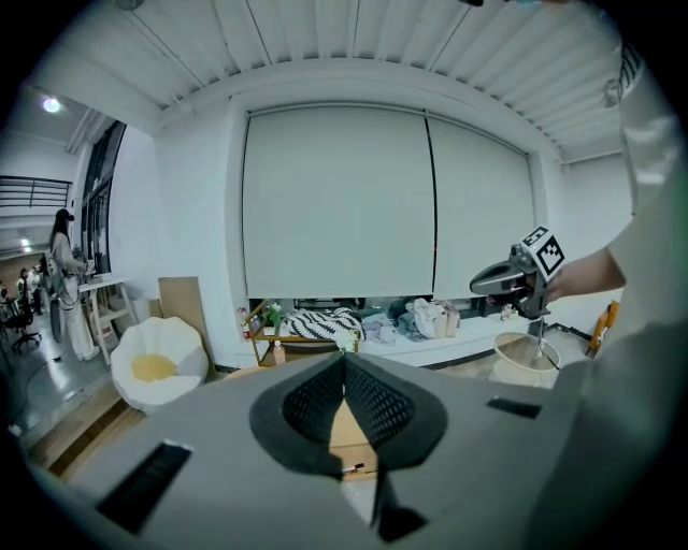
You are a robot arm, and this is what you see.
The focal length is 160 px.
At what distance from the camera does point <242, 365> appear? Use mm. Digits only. 1293
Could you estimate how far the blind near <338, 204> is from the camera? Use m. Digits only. 1.295
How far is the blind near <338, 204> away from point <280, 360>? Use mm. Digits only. 1216
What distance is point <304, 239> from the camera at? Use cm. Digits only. 132.9
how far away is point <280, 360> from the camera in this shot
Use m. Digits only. 0.840
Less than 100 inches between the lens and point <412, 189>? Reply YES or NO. YES
